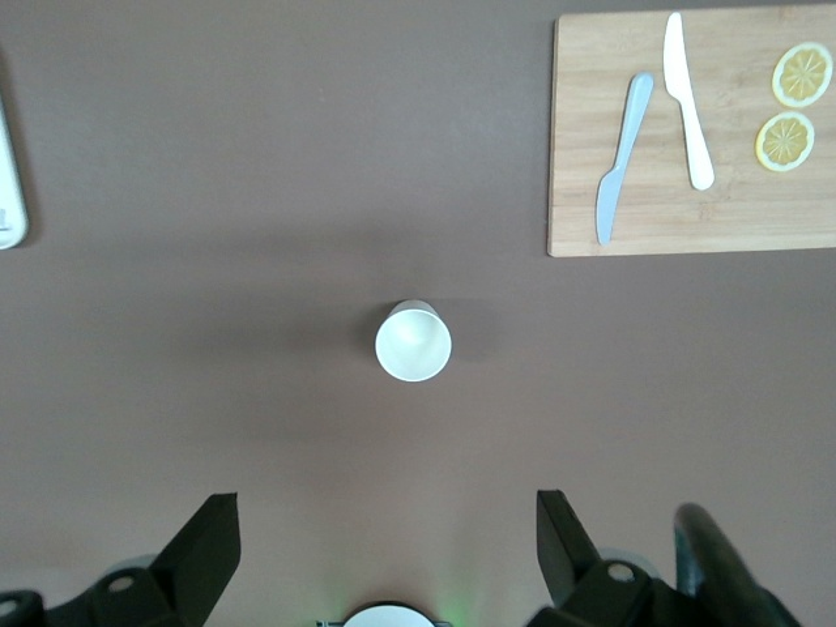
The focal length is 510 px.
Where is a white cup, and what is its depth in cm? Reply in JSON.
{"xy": [413, 345], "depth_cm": 55.1}
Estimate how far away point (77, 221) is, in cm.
54.9
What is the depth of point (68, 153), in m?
0.529
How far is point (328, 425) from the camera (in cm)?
62.1
